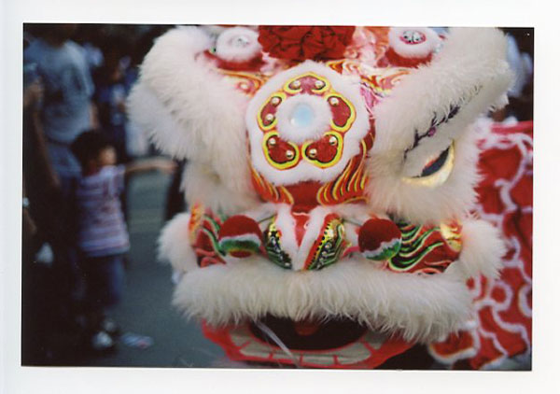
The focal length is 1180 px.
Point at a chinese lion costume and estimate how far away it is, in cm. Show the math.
Pixel: (342, 191)
Opposite edges: (146, 57), (529, 323)
Size in the image = sqrt((529 - 146)^2 + (323 - 57)^2) = 466 px
True size ≈ 88.7 cm
Depth = focal length * true size / size in the image = 1180 * 88.7 / 466 = 224.6 cm
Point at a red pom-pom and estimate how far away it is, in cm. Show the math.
Pixel: (305, 41)
Opposite edges: (259, 41), (351, 40)
Size in the image = sqrt((351 - 259)^2 + (41 - 40)^2) = 92 px
True size ≈ 17.7 cm
Depth = focal length * true size / size in the image = 1180 * 17.7 / 92 = 227.0 cm
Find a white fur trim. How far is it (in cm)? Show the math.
Pixel: (328, 296)
Opposite edges: (176, 288), (470, 304)
Size in the image = sqrt((470 - 176)^2 + (304 - 288)^2) = 294 px
True size ≈ 55.8 cm
Depth = focal length * true size / size in the image = 1180 * 55.8 / 294 = 224.0 cm
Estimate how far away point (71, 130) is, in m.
2.446
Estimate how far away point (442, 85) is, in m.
2.168
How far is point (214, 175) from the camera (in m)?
2.311
